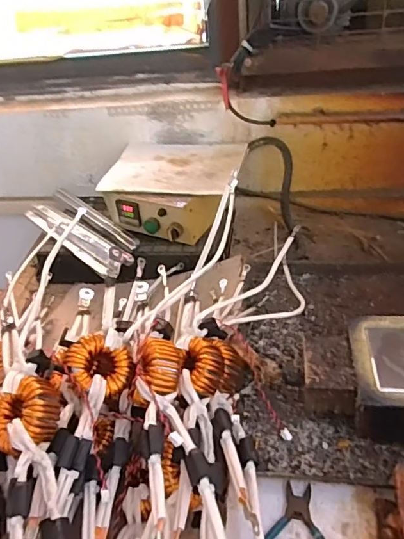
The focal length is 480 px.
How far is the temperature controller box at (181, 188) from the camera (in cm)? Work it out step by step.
Edges: (96, 186), (227, 186)
Physical size ~ 25.6 cm
Size in the image = 227 - 96 = 131 px
Depth = focal length * physical size / size in the image = 480 * 25.6 / 131 = 93.8 cm
